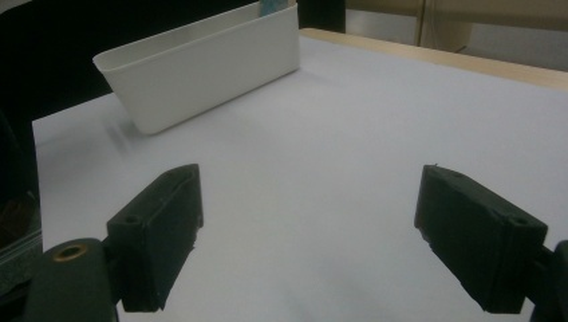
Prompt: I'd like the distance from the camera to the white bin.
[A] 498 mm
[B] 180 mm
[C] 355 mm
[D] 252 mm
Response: [C]

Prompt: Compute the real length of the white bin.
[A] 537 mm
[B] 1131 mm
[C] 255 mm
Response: [C]

